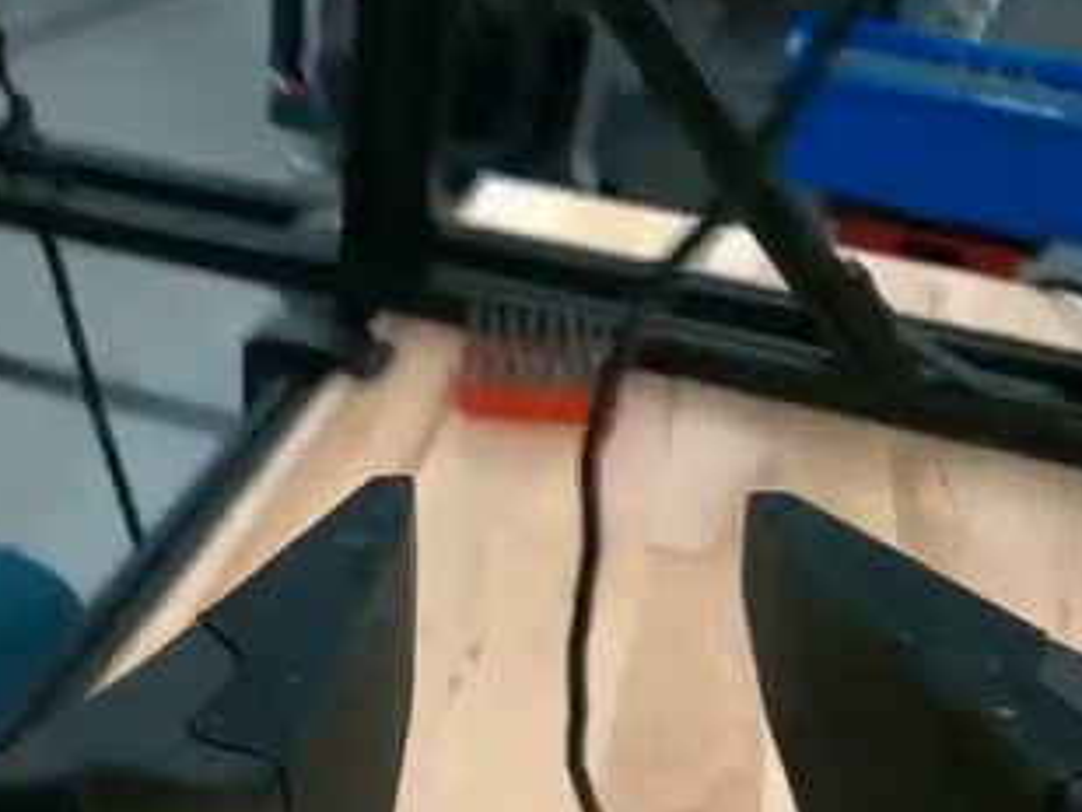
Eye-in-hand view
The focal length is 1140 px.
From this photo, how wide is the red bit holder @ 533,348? 5.4 centimeters wide.
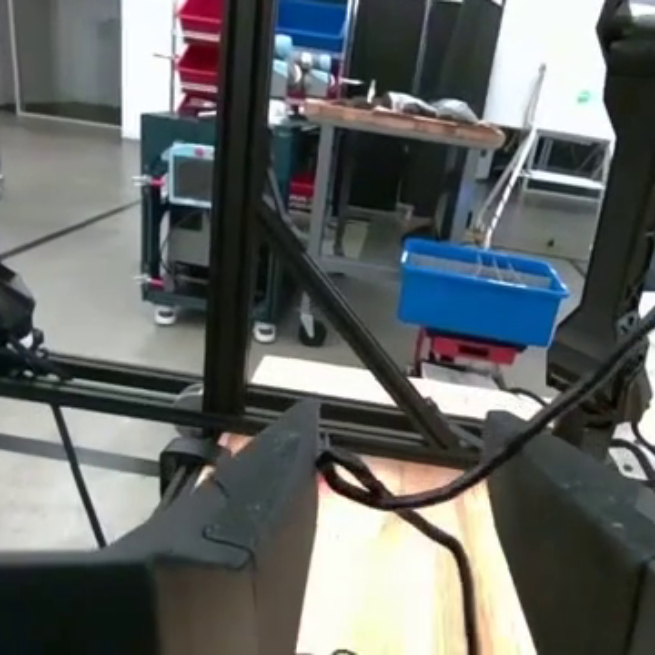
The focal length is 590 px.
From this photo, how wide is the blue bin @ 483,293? 51.3 centimeters wide.
